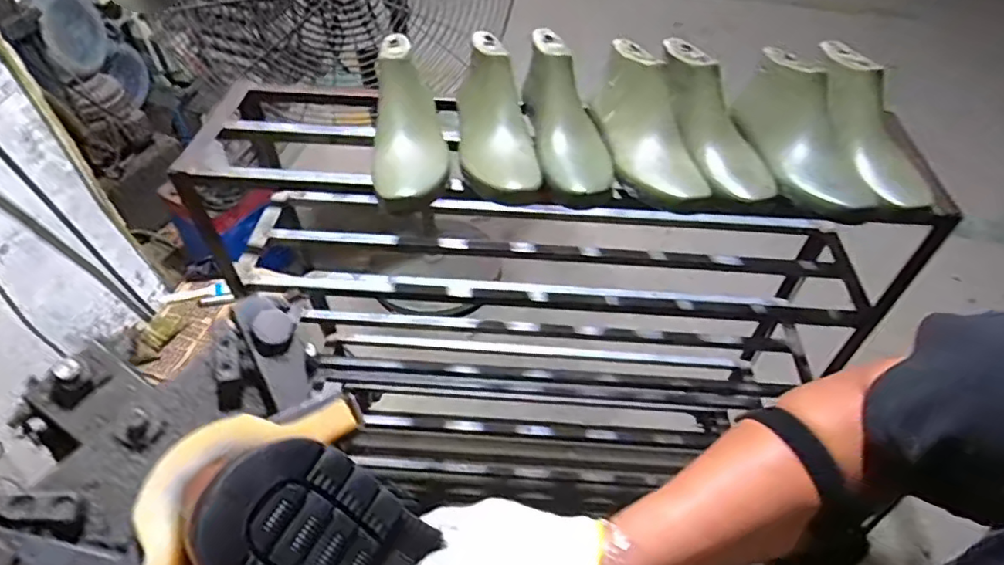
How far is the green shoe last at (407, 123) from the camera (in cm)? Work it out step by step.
Opposite edges: (404, 34), (404, 212)
Physical size ≈ 22.0 cm
Apparent size = 212 - 34 = 178 px
Focal length ≈ 580 px
Depth = focal length * physical size / apparent size = 580 * 22.0 / 178 = 71.7 cm
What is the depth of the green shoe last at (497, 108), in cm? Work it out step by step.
Opposite edges: (475, 31), (522, 202)
Physical size ≈ 22.4 cm
Apparent size = sqrt((522 - 475)^2 + (202 - 31)^2) = 177 px
Depth = focal length * physical size / apparent size = 580 * 22.4 / 177 = 73.4 cm
